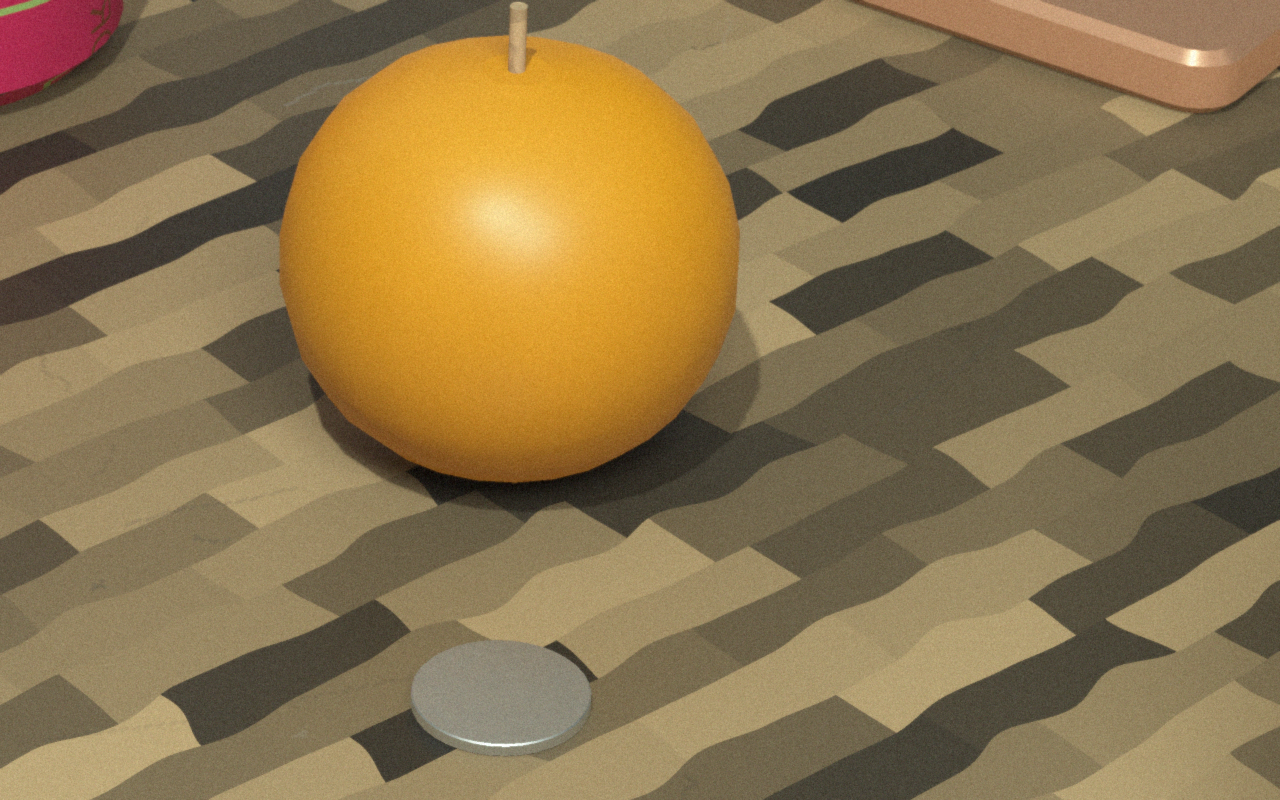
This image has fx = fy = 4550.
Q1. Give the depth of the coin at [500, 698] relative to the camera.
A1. About 62.3 cm

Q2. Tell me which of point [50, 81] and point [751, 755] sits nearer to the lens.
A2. Point [751, 755]

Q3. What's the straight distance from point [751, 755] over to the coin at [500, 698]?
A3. About 3.5 cm

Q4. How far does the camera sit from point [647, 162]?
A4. About 64.3 cm

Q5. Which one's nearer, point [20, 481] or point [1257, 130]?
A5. Point [20, 481]

